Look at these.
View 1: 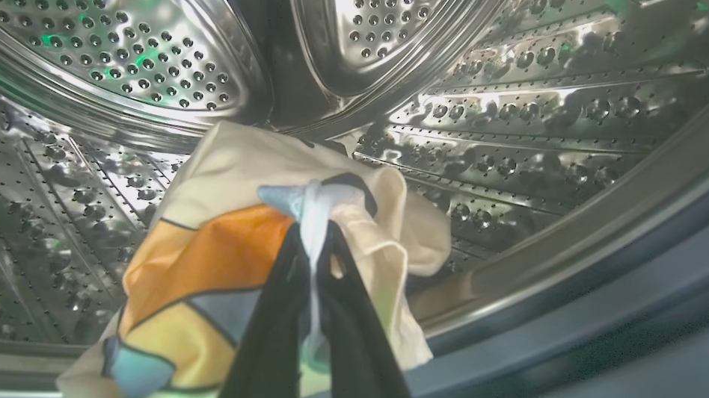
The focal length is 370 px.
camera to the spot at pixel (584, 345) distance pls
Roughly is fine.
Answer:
5 in
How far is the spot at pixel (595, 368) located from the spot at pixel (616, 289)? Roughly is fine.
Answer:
1 in
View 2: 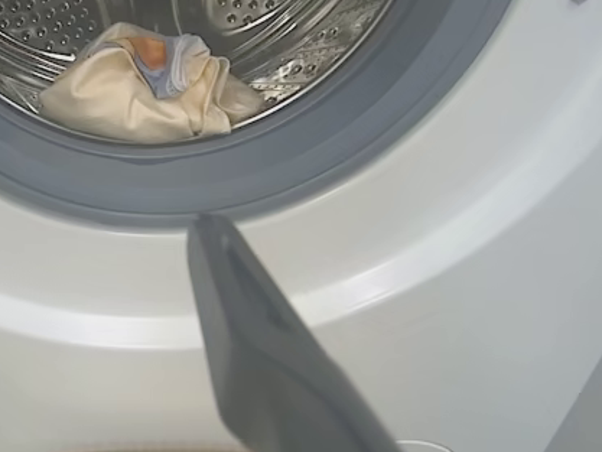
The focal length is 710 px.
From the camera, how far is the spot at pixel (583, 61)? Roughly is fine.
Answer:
15 in
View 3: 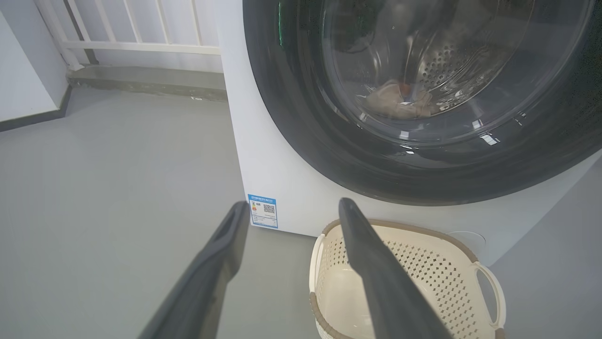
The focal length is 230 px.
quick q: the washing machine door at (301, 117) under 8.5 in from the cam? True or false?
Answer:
False
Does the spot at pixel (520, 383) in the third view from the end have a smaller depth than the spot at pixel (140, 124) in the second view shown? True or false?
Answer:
True
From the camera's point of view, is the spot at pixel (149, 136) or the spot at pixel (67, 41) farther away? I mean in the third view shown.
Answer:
The spot at pixel (67, 41)
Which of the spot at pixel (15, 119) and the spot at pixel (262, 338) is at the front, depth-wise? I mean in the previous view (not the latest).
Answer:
The spot at pixel (262, 338)
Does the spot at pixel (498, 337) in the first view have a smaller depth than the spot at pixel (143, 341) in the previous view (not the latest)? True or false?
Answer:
True
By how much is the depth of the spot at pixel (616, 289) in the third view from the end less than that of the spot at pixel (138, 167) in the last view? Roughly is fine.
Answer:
25 in
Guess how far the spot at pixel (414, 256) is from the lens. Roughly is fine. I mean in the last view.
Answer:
18 in
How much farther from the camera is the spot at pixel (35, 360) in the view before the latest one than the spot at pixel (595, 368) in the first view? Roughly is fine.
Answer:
11 in
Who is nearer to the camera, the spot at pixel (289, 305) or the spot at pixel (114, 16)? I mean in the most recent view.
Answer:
The spot at pixel (289, 305)
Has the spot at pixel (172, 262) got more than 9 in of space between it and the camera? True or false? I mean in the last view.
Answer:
True
